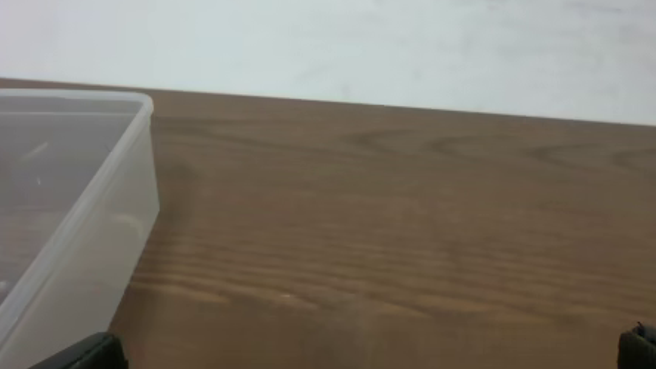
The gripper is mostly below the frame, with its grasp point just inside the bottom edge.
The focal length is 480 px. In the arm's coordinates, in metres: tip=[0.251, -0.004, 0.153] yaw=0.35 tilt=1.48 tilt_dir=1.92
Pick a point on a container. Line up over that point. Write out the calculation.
Container: pixel (34, 188)
Where the gripper would land: below the picture
Error right in the picture: about -0.285 m
Error up in the picture: about 0.271 m
Picture right, in the arm's axes = (cos(yaw), sin(yaw)) = (cos(0.35), sin(0.35)) = (0.939, 0.343)
Picture up, in the arm's axes = (-sin(yaw), cos(yaw)) = (-0.343, 0.939)
Move = error right * picture right + error up * picture up = -0.285 * (0.939, 0.343) + 0.271 * (-0.343, 0.939) = (-0.361, 0.157) m
New position = tip + move = (0.251, -0.004) + (-0.361, 0.157) = (-0.110, 0.153) m
Distance to move = sqrt((-0.361)^2 + 0.157^2) = 0.394 m
Lined up already (within 0.02 m)? 0.394 >= 0.02, so no
